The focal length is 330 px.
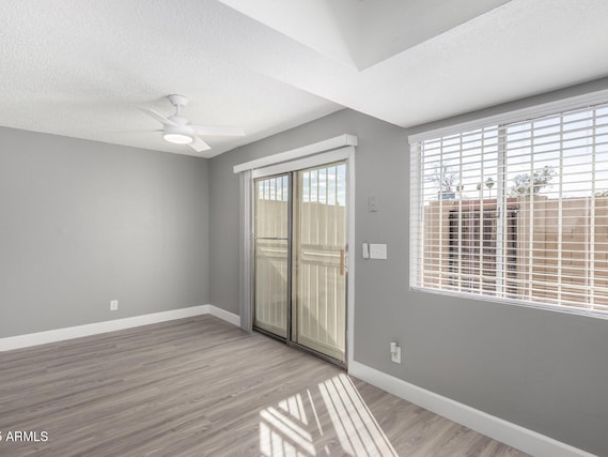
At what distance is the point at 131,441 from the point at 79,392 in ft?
3.24

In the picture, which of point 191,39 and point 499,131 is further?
point 499,131

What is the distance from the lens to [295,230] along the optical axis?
12.4 ft

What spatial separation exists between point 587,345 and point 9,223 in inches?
208

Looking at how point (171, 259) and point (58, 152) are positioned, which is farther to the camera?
point (171, 259)

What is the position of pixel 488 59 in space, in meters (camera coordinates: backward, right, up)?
(-1.57, 0.89, 0.82)

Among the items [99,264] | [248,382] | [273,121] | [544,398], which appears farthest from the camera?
[99,264]

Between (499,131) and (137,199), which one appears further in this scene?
(137,199)

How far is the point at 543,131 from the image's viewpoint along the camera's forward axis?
1.96 m

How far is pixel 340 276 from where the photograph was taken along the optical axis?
10.7ft

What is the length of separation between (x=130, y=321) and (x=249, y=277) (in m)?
1.75

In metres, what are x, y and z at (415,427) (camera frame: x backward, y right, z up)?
(-2.23, 0.76, -1.36)

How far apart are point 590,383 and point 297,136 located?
308cm

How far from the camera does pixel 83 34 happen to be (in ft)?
6.17

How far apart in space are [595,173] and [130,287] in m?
4.97

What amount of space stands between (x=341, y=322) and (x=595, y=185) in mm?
2241

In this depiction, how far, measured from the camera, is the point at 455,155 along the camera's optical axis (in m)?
2.36

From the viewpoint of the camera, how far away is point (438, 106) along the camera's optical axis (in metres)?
2.16

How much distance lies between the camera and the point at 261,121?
3477 millimetres

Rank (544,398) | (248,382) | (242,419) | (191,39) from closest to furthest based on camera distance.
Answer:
1. (191,39)
2. (544,398)
3. (242,419)
4. (248,382)

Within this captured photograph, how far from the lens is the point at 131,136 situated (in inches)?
160

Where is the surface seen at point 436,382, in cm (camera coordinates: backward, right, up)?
(-242, 98, -114)

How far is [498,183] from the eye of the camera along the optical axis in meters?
2.14
